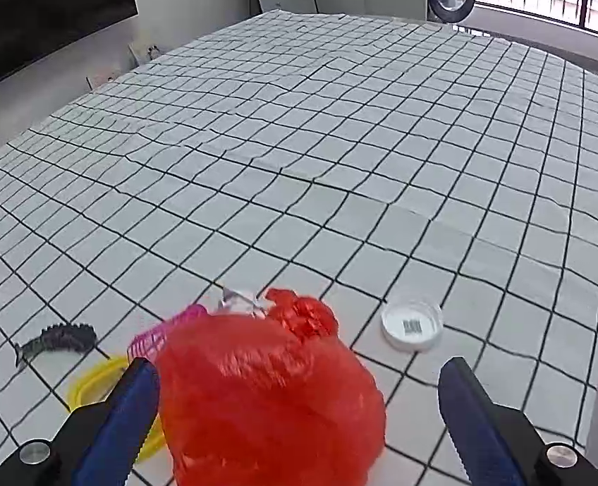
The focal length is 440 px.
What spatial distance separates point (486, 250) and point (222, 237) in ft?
0.713

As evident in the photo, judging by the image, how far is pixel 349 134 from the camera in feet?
1.556

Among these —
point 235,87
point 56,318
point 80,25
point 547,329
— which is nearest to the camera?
point 547,329

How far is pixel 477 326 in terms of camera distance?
270 millimetres

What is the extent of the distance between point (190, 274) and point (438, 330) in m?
0.192

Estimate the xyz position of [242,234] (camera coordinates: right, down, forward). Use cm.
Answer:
(-4.8, -0.7, 36.2)

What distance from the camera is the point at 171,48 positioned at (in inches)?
67.36

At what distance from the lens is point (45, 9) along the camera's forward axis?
1.136 meters

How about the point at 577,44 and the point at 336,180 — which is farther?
the point at 577,44

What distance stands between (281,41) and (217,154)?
0.436 meters

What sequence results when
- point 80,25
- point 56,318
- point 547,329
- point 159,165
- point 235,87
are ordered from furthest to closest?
1. point 80,25
2. point 235,87
3. point 159,165
4. point 56,318
5. point 547,329

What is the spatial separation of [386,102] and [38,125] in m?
0.572

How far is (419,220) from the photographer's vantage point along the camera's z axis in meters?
0.351

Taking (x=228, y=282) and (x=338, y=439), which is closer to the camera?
(x=338, y=439)

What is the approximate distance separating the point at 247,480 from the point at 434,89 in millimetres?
544

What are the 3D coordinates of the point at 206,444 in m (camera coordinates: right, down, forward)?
(-0.041, 0.089, 0.174)

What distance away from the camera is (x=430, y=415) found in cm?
22.8

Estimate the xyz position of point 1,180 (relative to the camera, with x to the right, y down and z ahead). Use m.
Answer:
(-0.422, -0.093, 0.507)

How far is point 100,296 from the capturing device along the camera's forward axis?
324 millimetres

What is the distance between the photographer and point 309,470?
163mm

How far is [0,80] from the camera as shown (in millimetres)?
1104

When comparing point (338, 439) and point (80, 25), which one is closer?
point (338, 439)

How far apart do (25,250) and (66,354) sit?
0.163m
